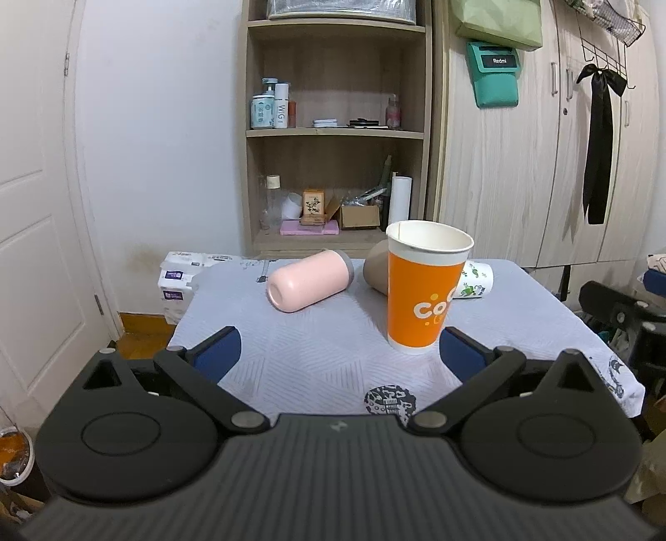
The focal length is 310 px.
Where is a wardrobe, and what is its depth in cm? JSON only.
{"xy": [541, 167], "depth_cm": 72.7}
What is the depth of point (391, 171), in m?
1.028
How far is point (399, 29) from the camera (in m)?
0.633
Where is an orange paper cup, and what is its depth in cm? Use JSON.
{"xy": [422, 287], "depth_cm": 29.2}
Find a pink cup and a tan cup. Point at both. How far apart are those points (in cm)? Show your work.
Pink cup: pixel (309, 279), depth ~ 39.9 cm
Tan cup: pixel (377, 268), depth ~ 42.7 cm
Difference across the image ~ 9.2 cm
Depth difference = 42.7 - 39.9 = 2.8 cm
Total distance = sqrt(difference across the image**2 + depth difference**2) = sqrt(9.2**2 + 2.8**2) = 9.6 cm
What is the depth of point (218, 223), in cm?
117.9
